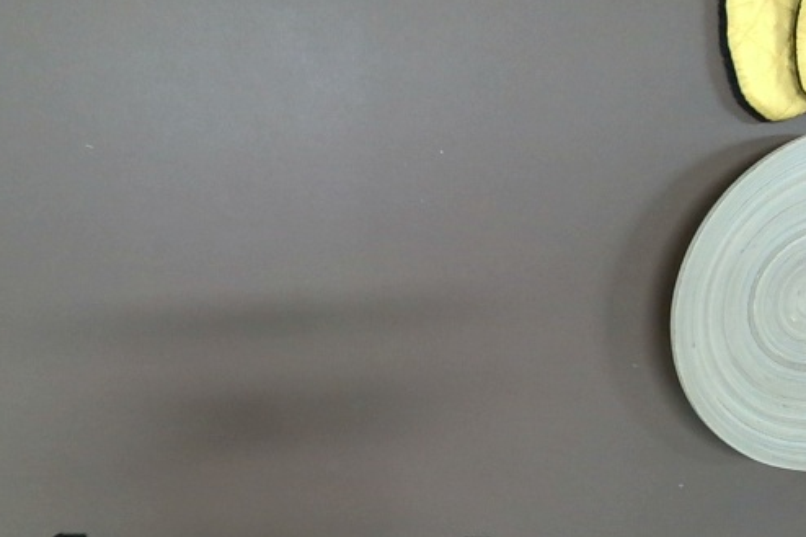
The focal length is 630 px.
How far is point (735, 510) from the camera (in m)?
0.597
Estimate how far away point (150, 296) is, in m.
0.524
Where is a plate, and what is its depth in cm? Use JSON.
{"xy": [754, 302], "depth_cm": 53.7}
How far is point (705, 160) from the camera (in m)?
0.528
